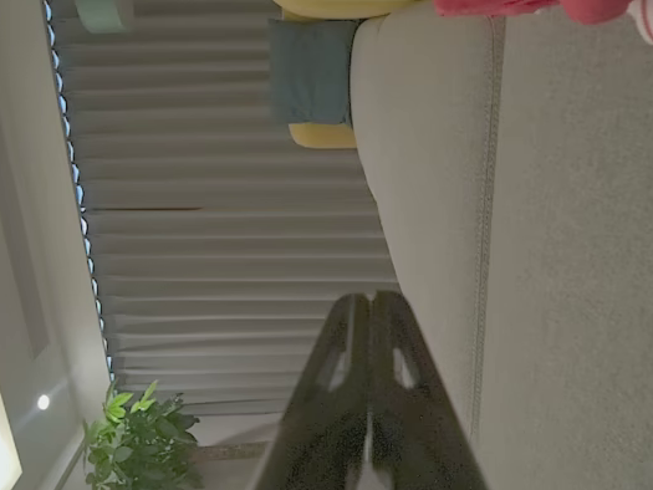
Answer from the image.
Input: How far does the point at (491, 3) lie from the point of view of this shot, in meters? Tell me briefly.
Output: The distance from the camera to the point at (491, 3) is 0.224 m.
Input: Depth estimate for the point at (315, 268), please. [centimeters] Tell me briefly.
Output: The depth of the point at (315, 268) is 408.4 cm.
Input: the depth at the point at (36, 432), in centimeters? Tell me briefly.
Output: The camera is separated from the point at (36, 432) by 370.0 cm.
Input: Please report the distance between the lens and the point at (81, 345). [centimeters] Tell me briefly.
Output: Along the camera's viewing axis, the point at (81, 345) is 406.1 cm out.
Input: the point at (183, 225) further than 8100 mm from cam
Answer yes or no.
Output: No
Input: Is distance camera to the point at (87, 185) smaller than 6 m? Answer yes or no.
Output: Yes
